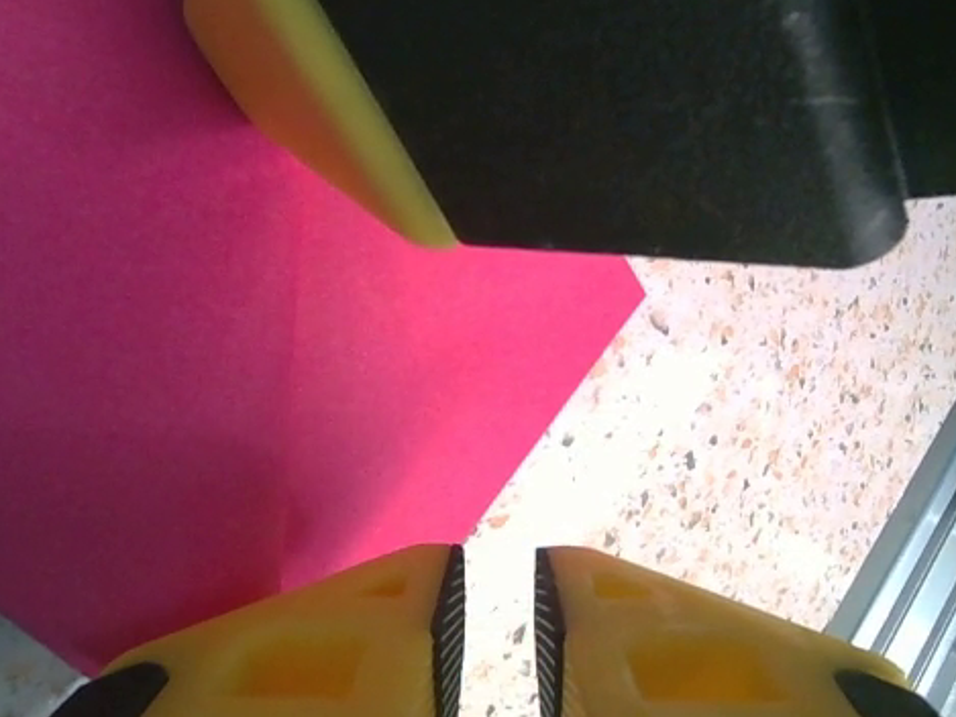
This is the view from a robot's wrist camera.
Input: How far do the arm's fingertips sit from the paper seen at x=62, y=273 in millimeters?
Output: 60 mm.
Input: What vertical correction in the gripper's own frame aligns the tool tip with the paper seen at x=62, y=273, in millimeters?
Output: 36 mm up.
